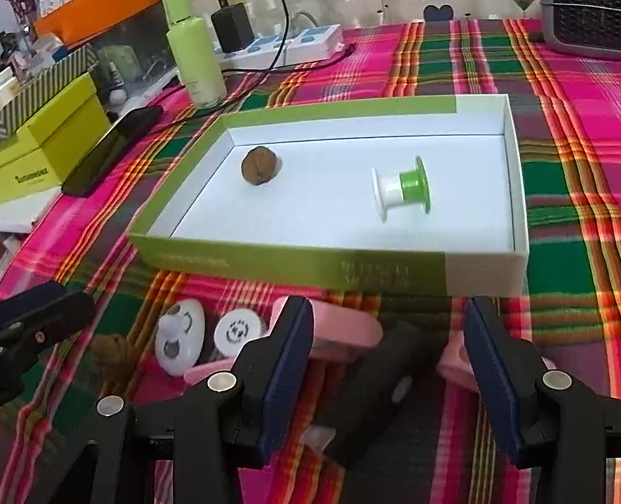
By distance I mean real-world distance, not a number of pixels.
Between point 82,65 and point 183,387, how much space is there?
537 millimetres

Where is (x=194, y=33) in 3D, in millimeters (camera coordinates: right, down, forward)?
(-142, -239, 382)

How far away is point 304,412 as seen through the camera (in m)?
0.171

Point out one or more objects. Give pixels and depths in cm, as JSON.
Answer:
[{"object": "walnut", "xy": [262, 166], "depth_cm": 28.3}, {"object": "small grey heater", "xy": [590, 1], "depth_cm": 25.8}, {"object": "black block", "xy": [382, 391], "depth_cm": 14.3}, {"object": "white smiley ball", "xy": [180, 338], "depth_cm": 19.6}, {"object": "white cap", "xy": [239, 331], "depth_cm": 19.0}]

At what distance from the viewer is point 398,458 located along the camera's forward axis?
14.4 cm

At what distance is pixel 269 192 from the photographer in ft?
0.940

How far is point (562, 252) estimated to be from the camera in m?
0.178

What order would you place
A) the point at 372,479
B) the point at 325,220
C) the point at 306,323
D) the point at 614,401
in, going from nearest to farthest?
the point at 614,401 < the point at 306,323 < the point at 372,479 < the point at 325,220

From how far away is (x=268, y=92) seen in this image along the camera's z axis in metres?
0.420

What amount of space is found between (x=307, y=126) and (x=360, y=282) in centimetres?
16.2

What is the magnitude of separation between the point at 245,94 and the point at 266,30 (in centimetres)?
26.3

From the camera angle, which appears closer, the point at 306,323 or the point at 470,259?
the point at 306,323

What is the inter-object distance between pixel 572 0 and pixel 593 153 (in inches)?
8.12

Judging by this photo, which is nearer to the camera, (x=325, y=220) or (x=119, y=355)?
(x=119, y=355)

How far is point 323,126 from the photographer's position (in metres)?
0.300

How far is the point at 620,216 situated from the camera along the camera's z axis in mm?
176

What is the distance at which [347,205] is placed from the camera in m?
0.253

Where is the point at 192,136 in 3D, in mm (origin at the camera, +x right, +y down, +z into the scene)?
(-131, -120, 400)
